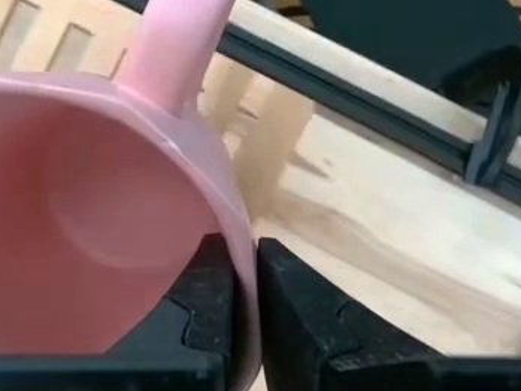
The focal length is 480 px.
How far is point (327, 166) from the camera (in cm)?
36.8
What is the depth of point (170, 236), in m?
0.154
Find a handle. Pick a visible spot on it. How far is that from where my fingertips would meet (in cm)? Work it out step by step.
Where the fingertips would meet: pixel (243, 260), depth ≈ 10.9 cm
Handle: pixel (160, 73), depth ≈ 10.7 cm
Forward = object depth − fingertip depth = 10.7 − 10.9 = -0.2 cm
Right of the fingertips ≈ -1.9 cm
Down from the fingertips ≈ -4.1 cm
Distance = √(forward² + right² + down²) = √((-0.2)² + (-1.9)² + (-4.1)²) = 4.5 cm
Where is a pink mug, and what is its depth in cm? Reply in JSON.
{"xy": [29, 197], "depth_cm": 15.1}
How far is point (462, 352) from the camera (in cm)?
35.6
